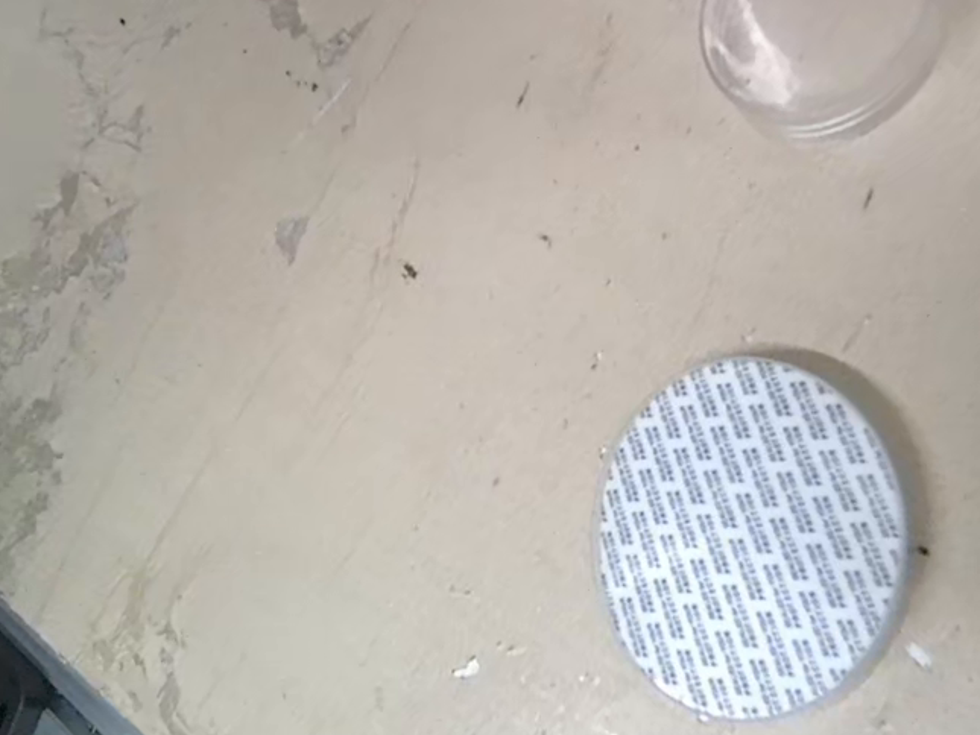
### What does the round lid at pixel <752, 520> measure across? Tell me briefly.
Just about 8.2 centimetres.

### what depth is the round lid at pixel <752, 520> at
Tell me briefly.
The round lid at pixel <752, 520> sits about 25.8 centimetres away.

